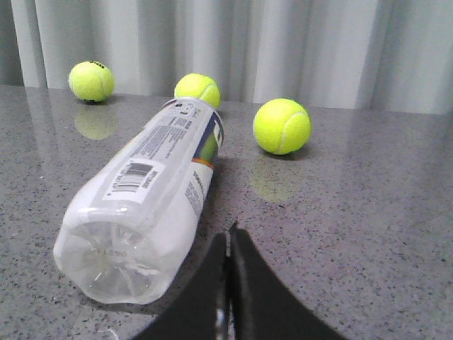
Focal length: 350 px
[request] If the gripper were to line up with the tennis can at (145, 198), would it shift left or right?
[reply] left
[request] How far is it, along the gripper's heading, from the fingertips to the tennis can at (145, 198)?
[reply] about 6.6 cm
